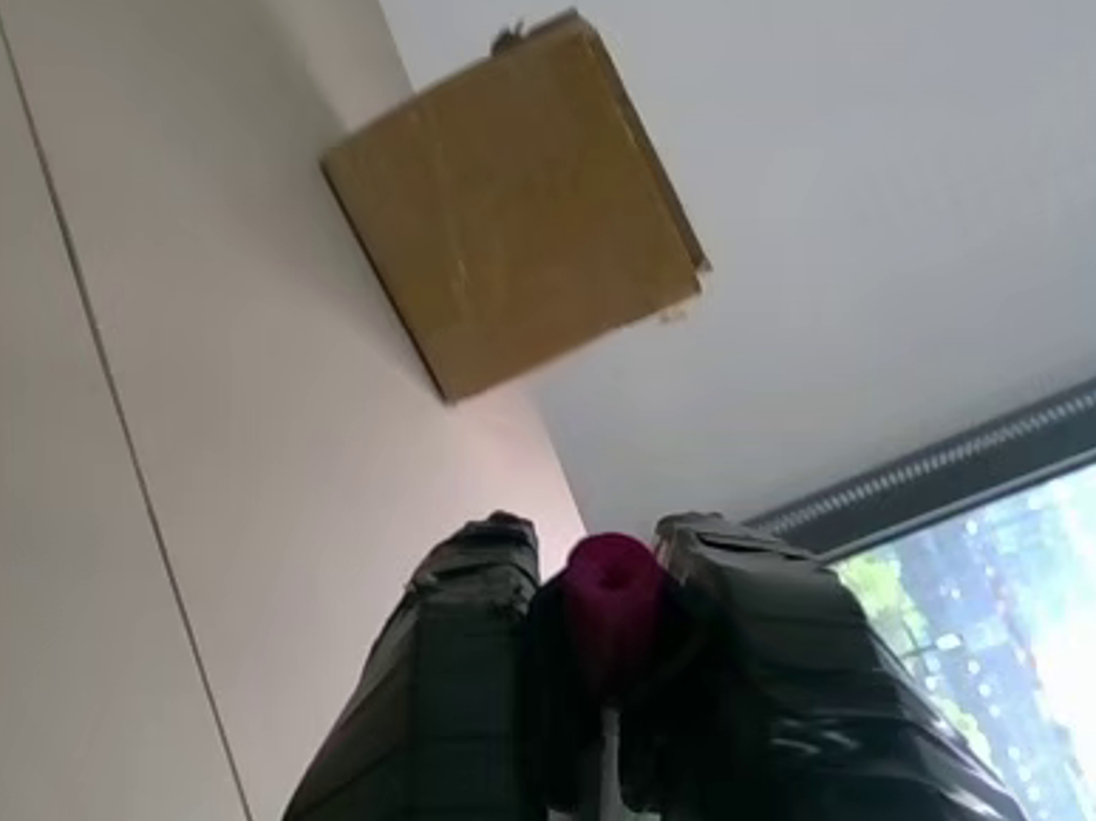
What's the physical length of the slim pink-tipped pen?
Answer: roughly 11 millimeters
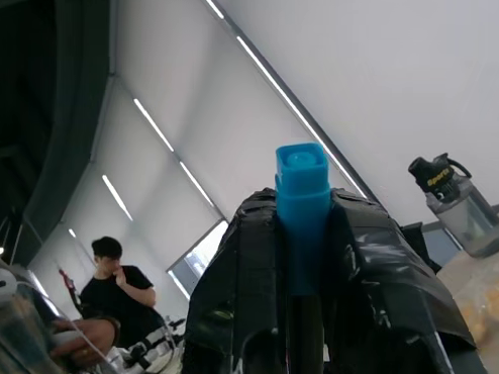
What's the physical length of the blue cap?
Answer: roughly 32 millimeters
